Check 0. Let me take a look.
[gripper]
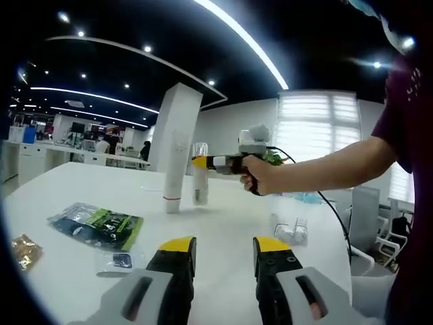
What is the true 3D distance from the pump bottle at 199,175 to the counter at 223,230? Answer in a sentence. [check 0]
The segment joining the pump bottle at 199,175 and the counter at 223,230 has a length of 0.5 feet.

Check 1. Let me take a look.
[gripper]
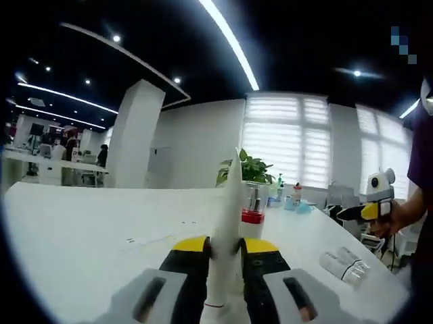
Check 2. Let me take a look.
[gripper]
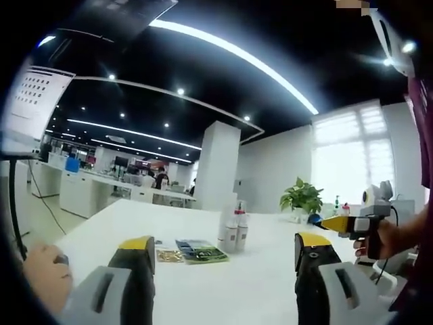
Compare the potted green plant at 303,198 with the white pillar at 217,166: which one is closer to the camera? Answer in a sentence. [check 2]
Between the white pillar at 217,166 and the potted green plant at 303,198, the nearer to the camera turns out to be the potted green plant.

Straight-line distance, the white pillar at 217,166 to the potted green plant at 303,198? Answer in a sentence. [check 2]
A straight line from the white pillar at 217,166 to the potted green plant at 303,198 would be 7.6 feet long.

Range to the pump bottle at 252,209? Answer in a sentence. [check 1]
The pump bottle at 252,209 appears at a camera distance of 0.5 feet.

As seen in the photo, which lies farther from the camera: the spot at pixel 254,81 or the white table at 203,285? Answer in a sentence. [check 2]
Checking the spot at pixel 254,81 against the white table at 203,285, the farther from the camera turns out to be the spot at pixel 254,81.

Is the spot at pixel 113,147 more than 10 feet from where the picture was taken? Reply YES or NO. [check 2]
YES.

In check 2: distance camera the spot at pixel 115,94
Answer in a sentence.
From where the picture was taken, the spot at pixel 115,94 is about 8.0 feet away.

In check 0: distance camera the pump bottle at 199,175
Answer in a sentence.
The range from the camera to the pump bottle at 199,175 is 1.2 feet.

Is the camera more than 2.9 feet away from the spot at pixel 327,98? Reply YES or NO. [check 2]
YES.

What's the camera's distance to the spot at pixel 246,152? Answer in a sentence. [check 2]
The camera depth at the spot at pixel 246,152 is 14.0 feet.

